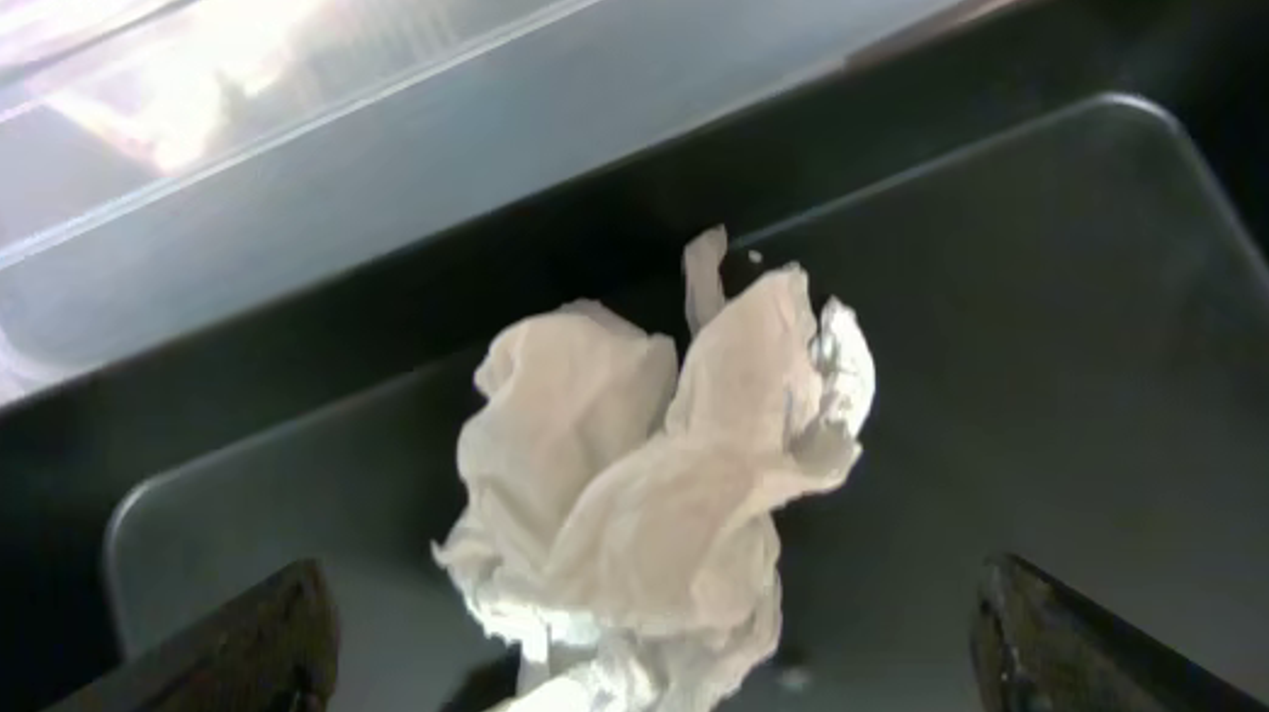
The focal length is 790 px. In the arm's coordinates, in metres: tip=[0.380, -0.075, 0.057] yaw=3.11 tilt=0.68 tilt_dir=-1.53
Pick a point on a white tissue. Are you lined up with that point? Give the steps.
White tissue: at (606, 557)
Going straight down, the gripper lands at: (650, 607)
Error right in the image ≈ -0.007 m
Error up in the image ≈ 0.008 m
Image right, in the arm's axes = (cos(yaw), sin(yaw)) = (cos(3.11), sin(3.11)) = (-1.000, 0.032)
Image up, in the arm's axes = (-sin(yaw), cos(yaw)) = (-0.032, -1.000)
Move = error right × image right + error up × image up = -0.007 × (-1.000, 0.032) + 0.008 × (-0.032, -1.000) = (0.007, -0.008) m
Goal = tip + move = (0.380, -0.075) + (0.007, -0.008) = (0.387, -0.083) m
Distance to move = √(0.007² + (-0.008)²) = 0.011 m
Lined up (within 0.02 m)? 0.011 < 0.02, so yes
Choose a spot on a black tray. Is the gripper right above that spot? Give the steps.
Black tray: at (1102, 185)
Going straight down, the gripper lands at: (650, 607)
Error right in the image ≈ 0.095 m
Error up in the image ≈ 0.085 m
Image right, in the arm's axes = (cos(yaw), sin(yaw)) = (cos(3.11), sin(3.11)) = (-1.000, 0.032)
Image up, in the arm's axes = (-sin(yaw), cos(yaw)) = (-0.032, -1.000)
Move = error right × image right + error up × image up = 0.095 × (-1.000, 0.032) + 0.085 × (-0.032, -1.000) = (-0.098, -0.082) m
Goal = tip + move = (0.380, -0.075) + (-0.098, -0.082) = (0.282, -0.157) m
Distance to move = √((-0.098)² + (-0.082)²) = 0.128 m
Lined up (within 0.02 m)? 0.128 ≥ 0.02, so no
